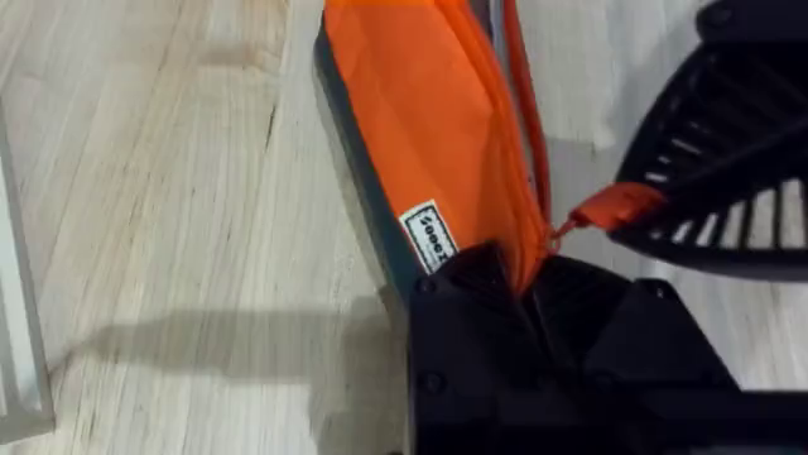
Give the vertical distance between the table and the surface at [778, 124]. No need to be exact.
~163 millimeters
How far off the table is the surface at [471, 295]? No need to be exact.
~133 millimeters
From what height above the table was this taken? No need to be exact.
~253 millimeters
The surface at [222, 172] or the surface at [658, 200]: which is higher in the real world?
the surface at [658, 200]
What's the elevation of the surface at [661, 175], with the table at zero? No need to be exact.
~135 millimeters
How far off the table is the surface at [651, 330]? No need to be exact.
~157 millimeters
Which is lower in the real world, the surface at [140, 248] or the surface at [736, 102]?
the surface at [140, 248]
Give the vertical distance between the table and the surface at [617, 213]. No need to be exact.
~127 millimeters
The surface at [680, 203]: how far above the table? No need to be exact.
~139 millimeters
